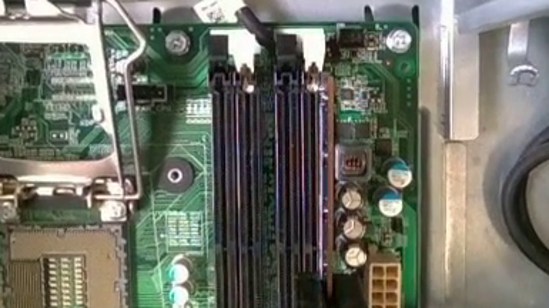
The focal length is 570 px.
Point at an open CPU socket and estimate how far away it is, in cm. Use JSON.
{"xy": [62, 283], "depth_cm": 18.6}
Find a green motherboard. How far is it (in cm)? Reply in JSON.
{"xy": [176, 224], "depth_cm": 18.6}
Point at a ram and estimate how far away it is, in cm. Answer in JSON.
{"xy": [322, 198], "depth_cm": 17.8}
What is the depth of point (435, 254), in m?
0.198
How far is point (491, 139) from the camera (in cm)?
19.9
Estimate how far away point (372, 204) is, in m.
0.183
